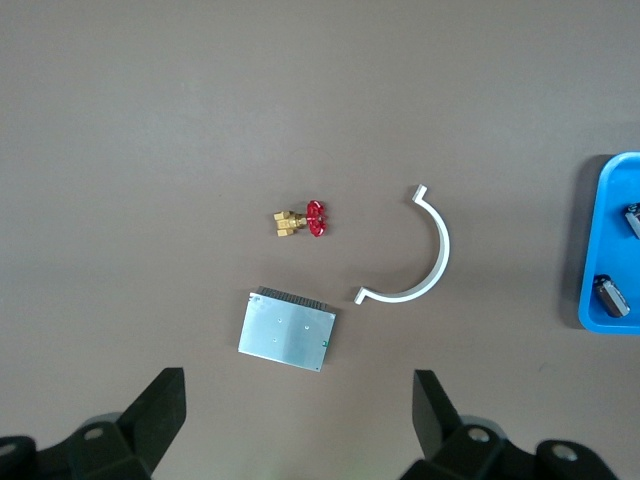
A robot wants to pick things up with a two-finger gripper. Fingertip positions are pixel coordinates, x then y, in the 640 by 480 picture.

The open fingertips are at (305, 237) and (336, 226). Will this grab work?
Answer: Yes

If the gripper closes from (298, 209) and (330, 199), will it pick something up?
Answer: Yes

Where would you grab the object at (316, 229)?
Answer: [[302, 221], [331, 212]]

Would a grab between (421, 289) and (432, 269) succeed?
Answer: No

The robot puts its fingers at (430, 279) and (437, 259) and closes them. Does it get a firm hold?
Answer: No

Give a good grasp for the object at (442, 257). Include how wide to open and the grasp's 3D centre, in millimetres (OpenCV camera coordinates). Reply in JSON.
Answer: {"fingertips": [[420, 262], [448, 275]], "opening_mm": 48, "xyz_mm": [168, 37, 584]}

